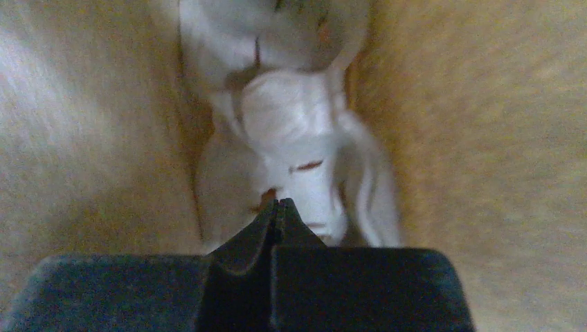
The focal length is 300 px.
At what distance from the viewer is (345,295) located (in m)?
0.03

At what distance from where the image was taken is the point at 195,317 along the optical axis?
0.102ft

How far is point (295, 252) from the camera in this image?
0.113 feet

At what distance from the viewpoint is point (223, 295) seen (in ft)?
0.14

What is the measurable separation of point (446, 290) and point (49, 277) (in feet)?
0.14

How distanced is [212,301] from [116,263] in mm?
12

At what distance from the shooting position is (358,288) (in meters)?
0.03

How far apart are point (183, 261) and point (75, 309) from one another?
1.1 cm

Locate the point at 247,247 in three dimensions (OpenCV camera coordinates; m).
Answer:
(-0.013, 0.022, 0.084)

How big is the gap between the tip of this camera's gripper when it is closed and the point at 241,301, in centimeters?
9.9

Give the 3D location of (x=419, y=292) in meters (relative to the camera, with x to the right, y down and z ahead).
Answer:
(0.013, 0.013, 0.031)

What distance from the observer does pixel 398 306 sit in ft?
0.10

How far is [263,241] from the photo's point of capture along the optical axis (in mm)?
90

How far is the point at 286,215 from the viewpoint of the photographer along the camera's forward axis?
0.383 feet

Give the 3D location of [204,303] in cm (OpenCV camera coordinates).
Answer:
(-1.0, 1.5, 3.4)

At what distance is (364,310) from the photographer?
0.03 metres
